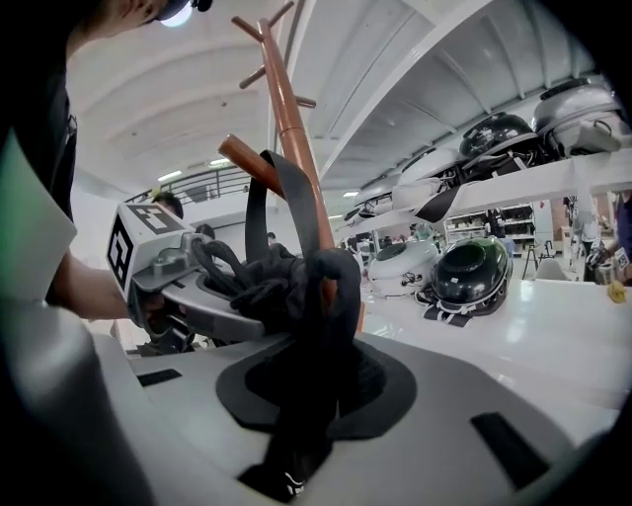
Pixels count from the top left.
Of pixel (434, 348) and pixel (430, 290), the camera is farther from pixel (430, 290).
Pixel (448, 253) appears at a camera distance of 541 mm.
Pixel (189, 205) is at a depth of 3369 mm.
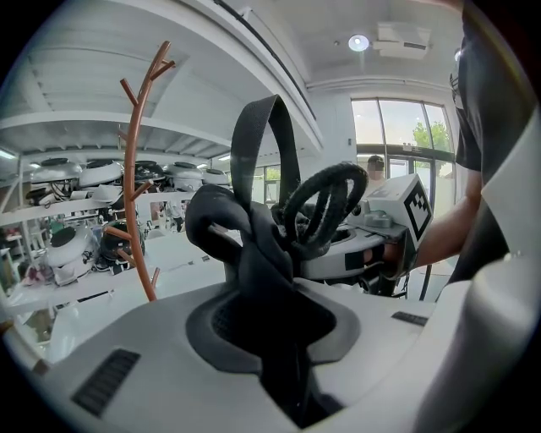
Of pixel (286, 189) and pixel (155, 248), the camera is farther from pixel (155, 248).
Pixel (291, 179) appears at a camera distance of 135 mm.
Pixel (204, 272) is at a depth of 1255 mm.
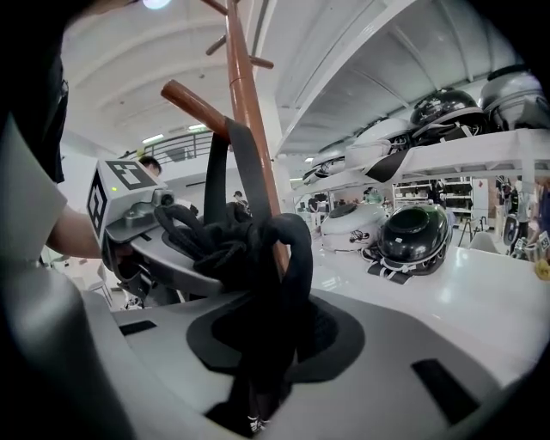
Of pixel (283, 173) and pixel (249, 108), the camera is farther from pixel (283, 173).
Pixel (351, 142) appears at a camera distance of 670 mm.
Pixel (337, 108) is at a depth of 570 mm.
